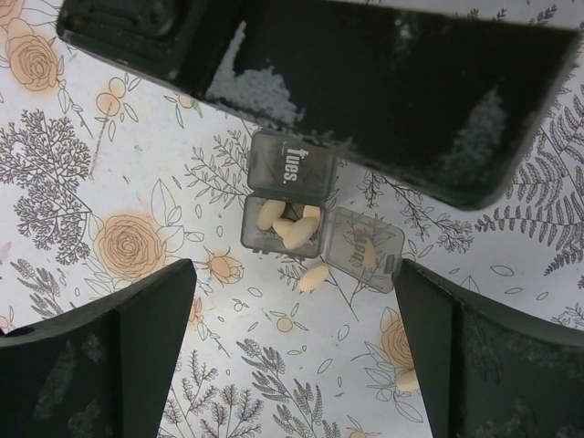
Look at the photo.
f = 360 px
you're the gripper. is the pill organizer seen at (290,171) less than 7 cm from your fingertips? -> yes
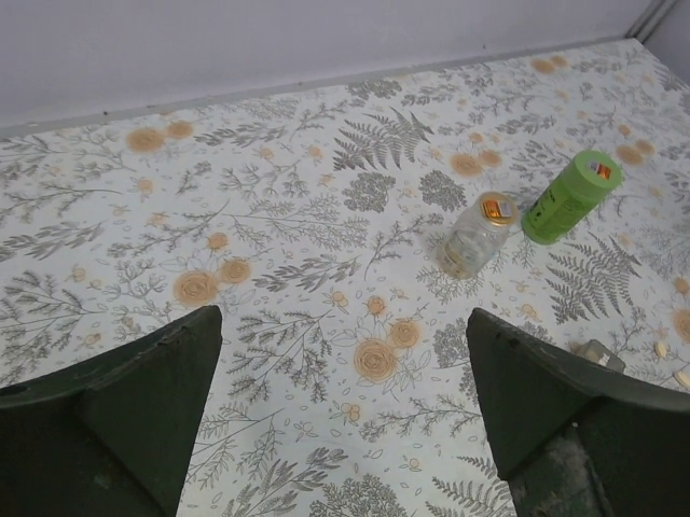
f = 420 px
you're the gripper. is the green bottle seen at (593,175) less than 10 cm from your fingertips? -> no
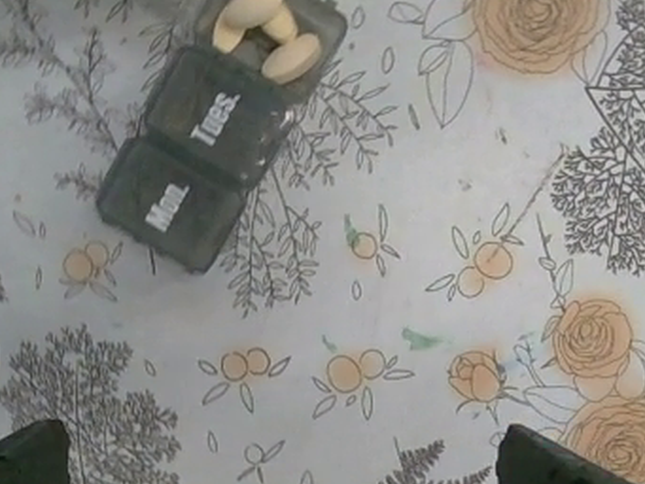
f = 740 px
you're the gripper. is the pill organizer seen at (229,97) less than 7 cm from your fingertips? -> no
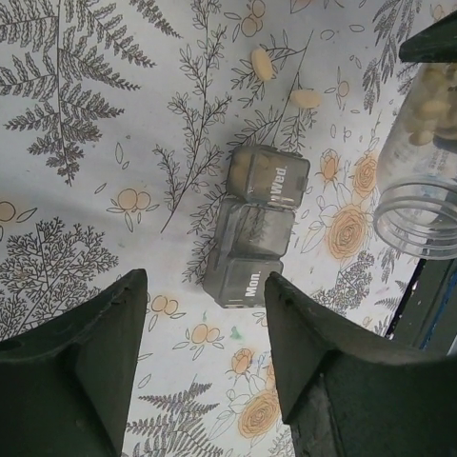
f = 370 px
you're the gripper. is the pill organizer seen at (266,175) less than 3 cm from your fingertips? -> no
